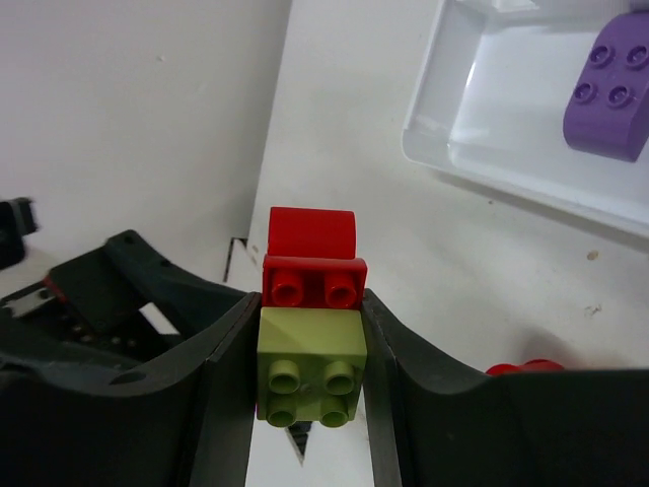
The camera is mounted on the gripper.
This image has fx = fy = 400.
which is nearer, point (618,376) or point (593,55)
Point (618,376)
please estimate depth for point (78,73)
About 0.549 m
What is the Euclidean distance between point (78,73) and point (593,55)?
About 0.614 m
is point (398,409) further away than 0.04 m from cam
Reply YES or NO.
YES
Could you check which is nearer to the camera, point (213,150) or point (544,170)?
Point (544,170)
